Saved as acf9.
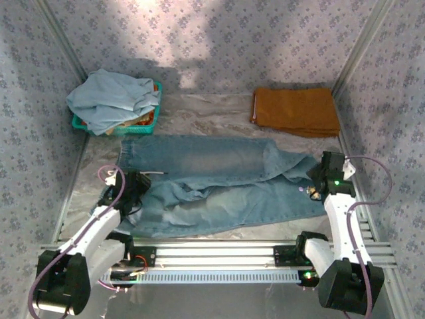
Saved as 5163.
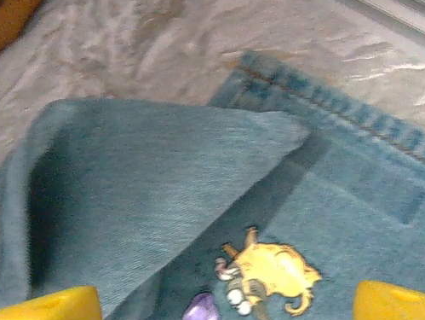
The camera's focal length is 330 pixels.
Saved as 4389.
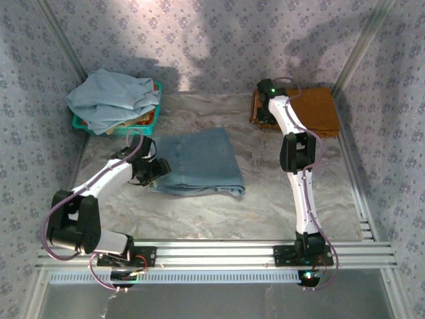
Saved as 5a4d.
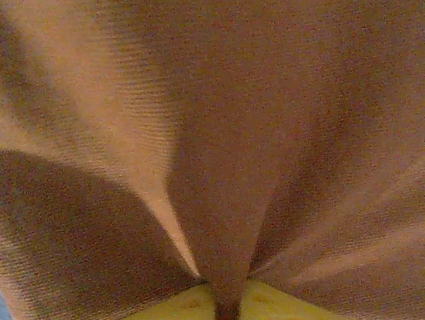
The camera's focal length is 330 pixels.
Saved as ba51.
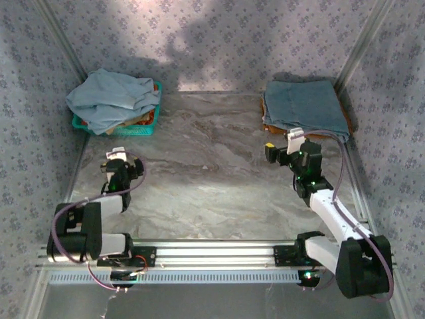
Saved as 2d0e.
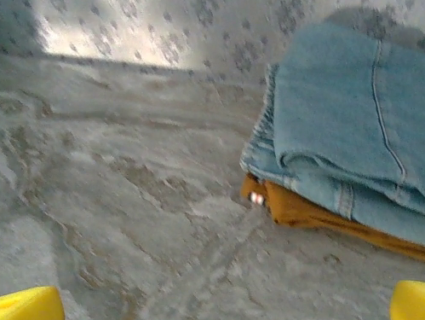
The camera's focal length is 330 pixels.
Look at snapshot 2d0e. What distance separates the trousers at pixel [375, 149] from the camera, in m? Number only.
0.289
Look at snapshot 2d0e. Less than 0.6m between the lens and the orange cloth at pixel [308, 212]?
yes
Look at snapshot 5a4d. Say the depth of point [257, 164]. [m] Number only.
0.086
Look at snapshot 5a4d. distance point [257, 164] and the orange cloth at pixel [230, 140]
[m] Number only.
0.010
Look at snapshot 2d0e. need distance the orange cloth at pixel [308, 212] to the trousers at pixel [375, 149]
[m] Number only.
0.083
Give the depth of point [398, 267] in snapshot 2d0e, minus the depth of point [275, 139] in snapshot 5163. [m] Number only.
0.099
